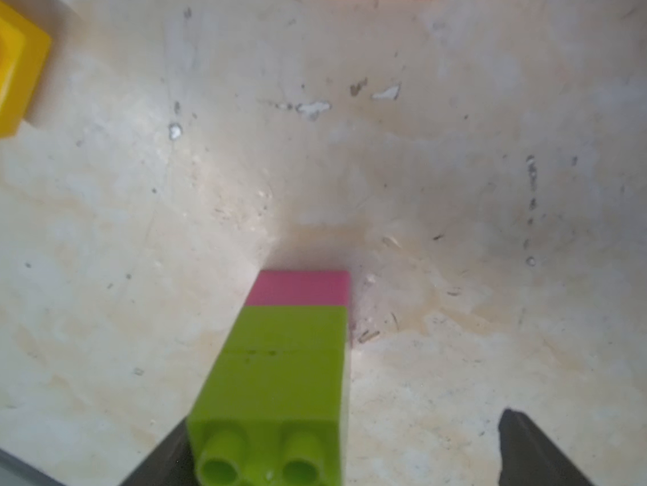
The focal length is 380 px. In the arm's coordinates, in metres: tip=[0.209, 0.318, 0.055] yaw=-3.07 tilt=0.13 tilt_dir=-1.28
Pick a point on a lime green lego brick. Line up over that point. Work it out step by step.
Lime green lego brick: pixel (271, 328)
Going straight down, the gripper lands at: (363, 309)
Gap right in the image ≈ -0.024 m
Gap up in the image ≈ 0.016 m, after correcting for the viewing angle (in raw pixels, the point is below the landing spot)
Image right, in the arm's axes = (cos(yaw), sin(yaw)) = (cos(-3.07), sin(-3.07)) = (-0.997, -0.072)
Image up, in the arm's axes = (-sin(yaw), cos(yaw)) = (0.072, -0.997)
Move = gap right · image right + gap up · image up = -0.024 · (-0.997, -0.072) + 0.016 · (0.072, -0.997) = (0.025, -0.014) m
Goal = tip + move = (0.209, 0.318) + (0.025, -0.014) = (0.234, 0.304) m
Distance to move = √(0.025² + (-0.014)²) = 0.029 m
Lined up before the move (within 0.02 m)? 0.029 ≥ 0.02, so no
